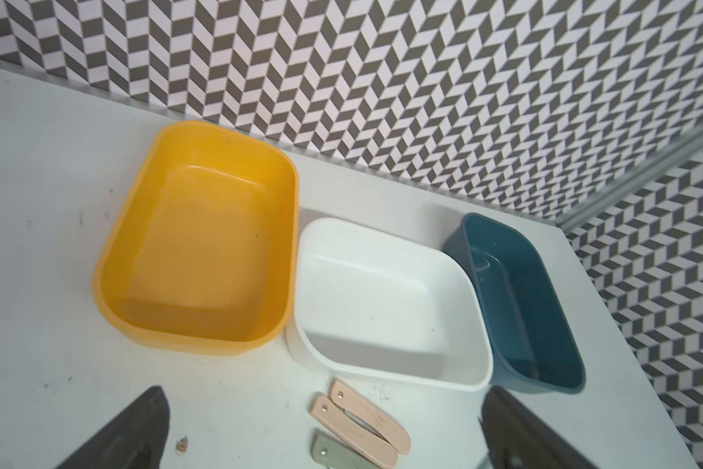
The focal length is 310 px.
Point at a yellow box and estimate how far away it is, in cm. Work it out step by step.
Location: (197, 263)
Endpoints: (174, 349), (245, 135)
Size in pixels = sqrt((245 - 174)**2 + (349 - 135)**2) = 225 px
Physical size ~ 24.7 cm
Distance from the camera = focal length * physical size / size in pixels = 310 * 24.7 / 225 = 34.0 cm
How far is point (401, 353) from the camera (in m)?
0.402
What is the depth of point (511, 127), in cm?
56.3
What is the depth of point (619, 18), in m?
0.434
